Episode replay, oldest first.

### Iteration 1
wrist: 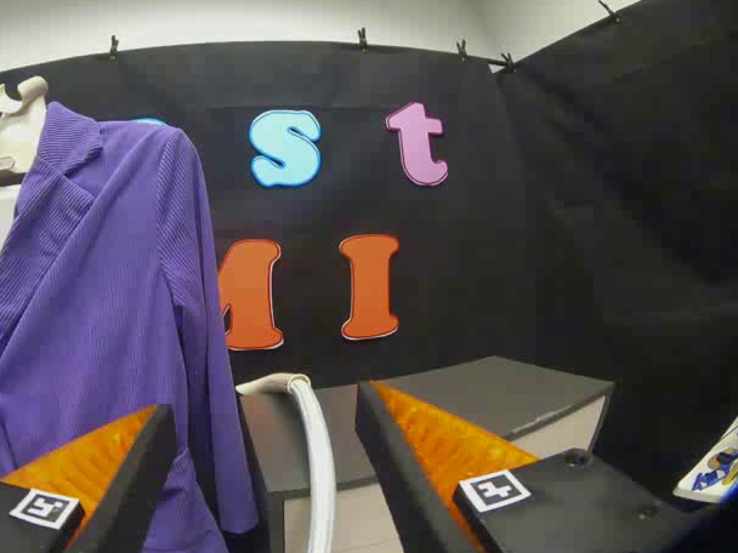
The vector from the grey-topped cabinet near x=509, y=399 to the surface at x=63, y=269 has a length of 62.5 cm.
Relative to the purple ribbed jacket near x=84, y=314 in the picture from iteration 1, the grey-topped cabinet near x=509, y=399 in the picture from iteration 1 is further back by 31.1 cm.

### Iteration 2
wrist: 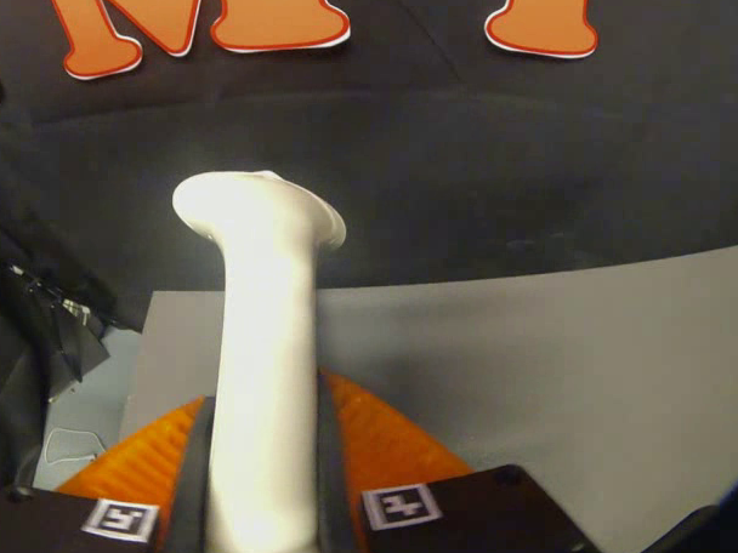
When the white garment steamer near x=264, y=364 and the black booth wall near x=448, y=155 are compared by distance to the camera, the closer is the white garment steamer.

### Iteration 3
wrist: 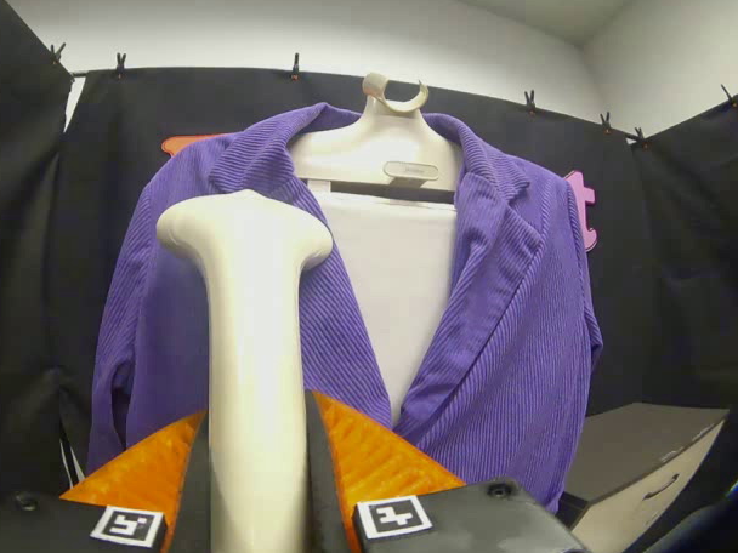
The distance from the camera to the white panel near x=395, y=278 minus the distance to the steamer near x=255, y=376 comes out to 17.8 cm.

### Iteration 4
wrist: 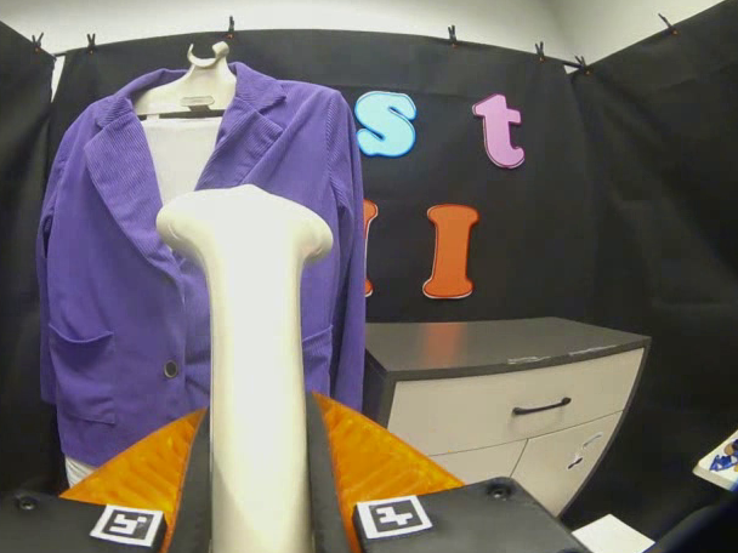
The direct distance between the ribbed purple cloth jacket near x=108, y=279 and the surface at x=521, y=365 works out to 57.7 cm.

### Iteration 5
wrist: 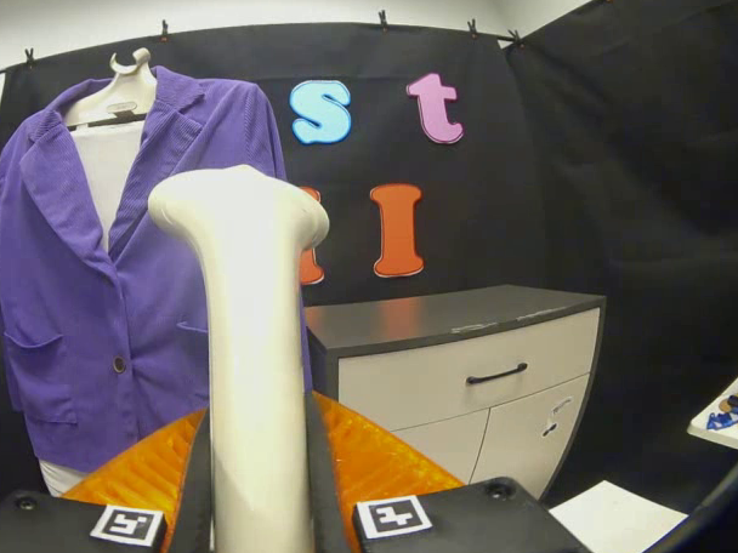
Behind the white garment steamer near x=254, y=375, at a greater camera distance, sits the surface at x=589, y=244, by 111.1 cm.
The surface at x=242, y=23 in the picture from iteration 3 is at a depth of 125.5 cm.
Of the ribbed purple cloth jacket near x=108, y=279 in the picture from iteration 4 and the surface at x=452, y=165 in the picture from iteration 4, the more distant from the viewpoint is the surface at x=452, y=165 in the picture from iteration 4.
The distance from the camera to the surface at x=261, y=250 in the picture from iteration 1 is 95.0 cm.
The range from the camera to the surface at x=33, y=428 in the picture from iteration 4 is 84.7 cm.
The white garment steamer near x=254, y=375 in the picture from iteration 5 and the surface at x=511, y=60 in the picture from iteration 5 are 172.2 cm apart.
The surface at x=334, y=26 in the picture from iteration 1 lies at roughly 141.0 cm from the camera.
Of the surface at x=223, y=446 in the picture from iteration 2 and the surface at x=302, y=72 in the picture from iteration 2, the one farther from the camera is the surface at x=302, y=72 in the picture from iteration 2.
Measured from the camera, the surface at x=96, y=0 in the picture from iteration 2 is 24.5 cm away.
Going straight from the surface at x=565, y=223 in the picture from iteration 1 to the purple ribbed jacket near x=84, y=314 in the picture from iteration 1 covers 128.2 cm.
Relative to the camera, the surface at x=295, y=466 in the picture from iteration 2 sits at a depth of 9.2 cm.
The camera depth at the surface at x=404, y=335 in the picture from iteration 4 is 68.2 cm.
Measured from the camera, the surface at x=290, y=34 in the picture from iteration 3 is 132.0 cm away.
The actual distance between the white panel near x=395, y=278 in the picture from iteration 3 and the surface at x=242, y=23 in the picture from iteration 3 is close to 160.1 cm.
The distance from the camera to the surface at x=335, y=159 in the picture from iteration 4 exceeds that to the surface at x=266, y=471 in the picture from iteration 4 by 39.0 cm.
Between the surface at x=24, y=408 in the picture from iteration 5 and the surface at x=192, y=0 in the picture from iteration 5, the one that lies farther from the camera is the surface at x=192, y=0 in the picture from iteration 5.
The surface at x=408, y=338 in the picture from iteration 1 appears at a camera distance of 107.6 cm.
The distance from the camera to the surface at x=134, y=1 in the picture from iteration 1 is 104.6 cm.
